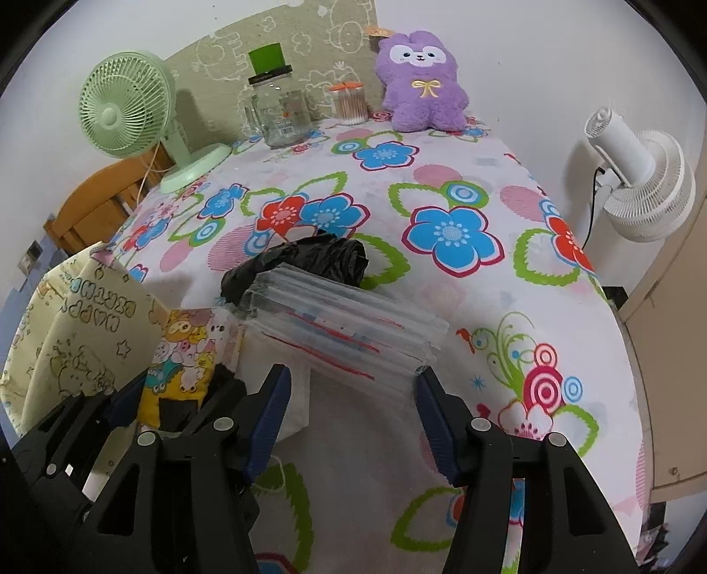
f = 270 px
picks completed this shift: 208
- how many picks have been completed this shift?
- 208 picks
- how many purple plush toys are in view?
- Just one
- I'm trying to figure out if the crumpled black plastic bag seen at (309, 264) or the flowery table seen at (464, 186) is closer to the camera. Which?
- the crumpled black plastic bag
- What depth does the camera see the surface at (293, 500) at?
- 114 mm
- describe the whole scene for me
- A table with a colorful flower-print cover fills most of the view, with clear plastic packaging and a crumpled black plastic bundle near the middle. Along the back are a green fan, a glass jar with a green lid, a small container and a purple plush toy, and a white fan is mounted at the right. Black gripper parts show along the bottom, next to a cream patterned bag-like item and a small cartoon-print packet on the left.
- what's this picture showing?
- A robot gripper's view of a flower-print table holding plastic packaging and assorted household items, with fans on both sides.
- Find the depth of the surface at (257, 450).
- 70 mm
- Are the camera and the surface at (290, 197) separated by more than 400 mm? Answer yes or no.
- no
